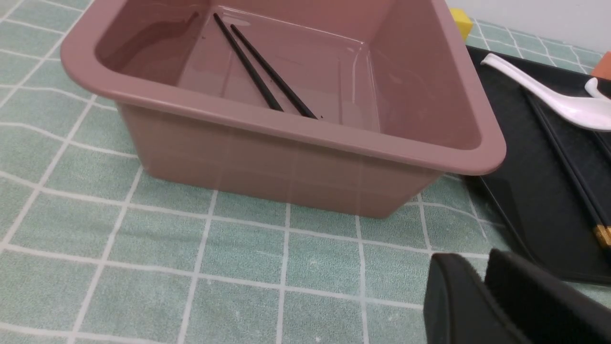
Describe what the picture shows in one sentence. A pinkish-brown bin holding a pair of black chopsticks sits on a pale green surface with a white grid, next to a black tray with white spoons and dark sticks, while part of a dark gripper shows at the lower right.
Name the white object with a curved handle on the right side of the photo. It is a white spoon.
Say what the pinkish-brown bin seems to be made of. Plastic, by the look of it.
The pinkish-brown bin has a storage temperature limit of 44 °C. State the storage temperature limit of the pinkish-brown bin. The bin's storage temperature limit is 44 °C.
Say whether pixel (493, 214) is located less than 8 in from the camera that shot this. No
